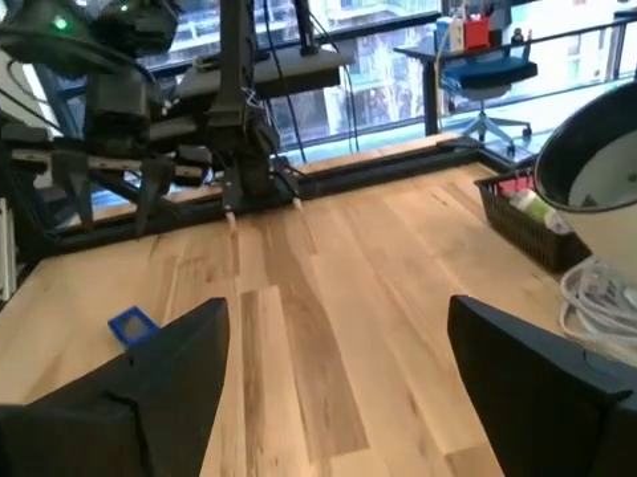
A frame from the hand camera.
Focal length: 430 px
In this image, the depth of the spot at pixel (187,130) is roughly 1076mm.
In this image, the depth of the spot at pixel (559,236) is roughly 402mm.
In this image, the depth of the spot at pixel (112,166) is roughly 405mm.
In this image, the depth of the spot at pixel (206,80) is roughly 1142mm.
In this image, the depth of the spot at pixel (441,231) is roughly 539mm.
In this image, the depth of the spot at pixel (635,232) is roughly 258mm.
